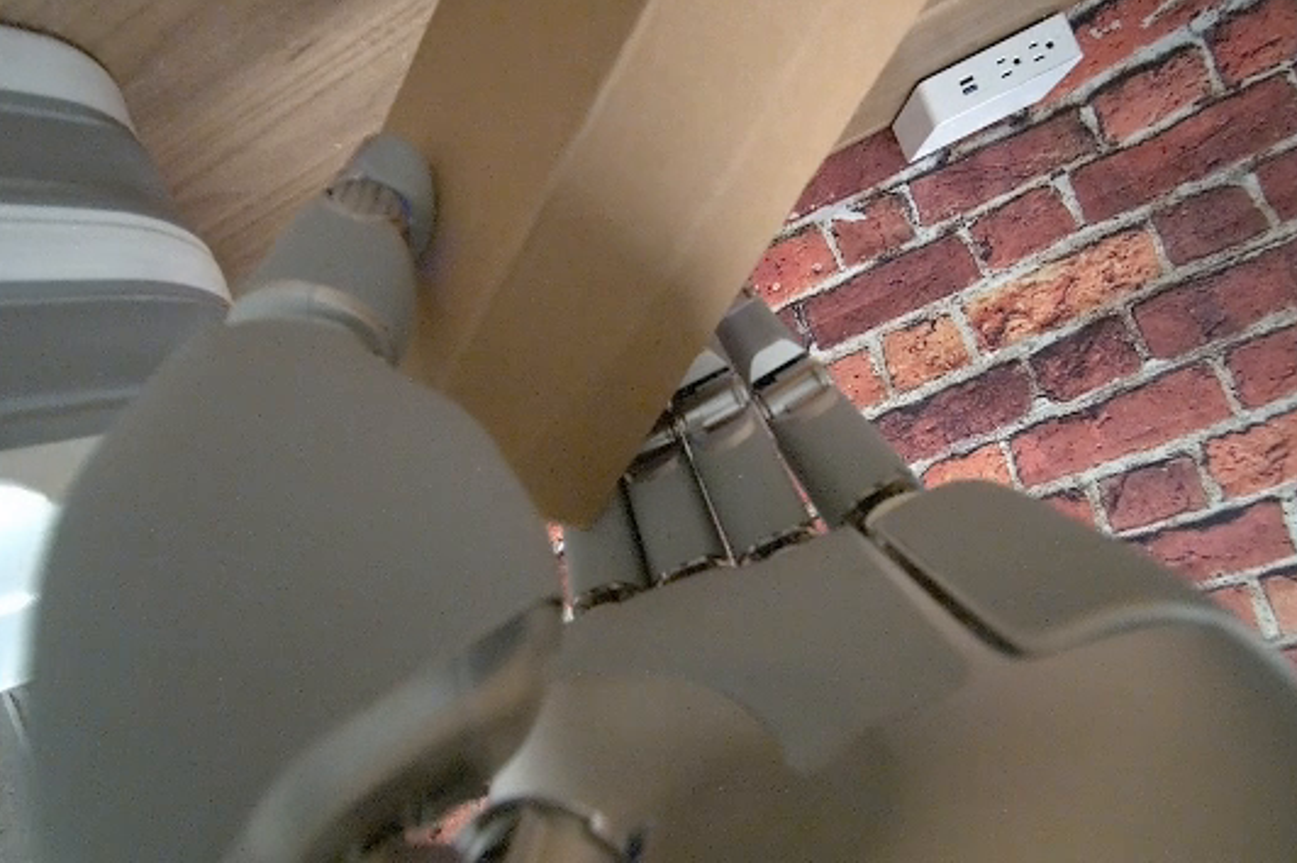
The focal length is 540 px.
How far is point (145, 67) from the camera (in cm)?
22.8
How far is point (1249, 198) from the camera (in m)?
0.519
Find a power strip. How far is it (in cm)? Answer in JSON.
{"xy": [1008, 74], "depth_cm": 50.9}
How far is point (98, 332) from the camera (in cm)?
17.4
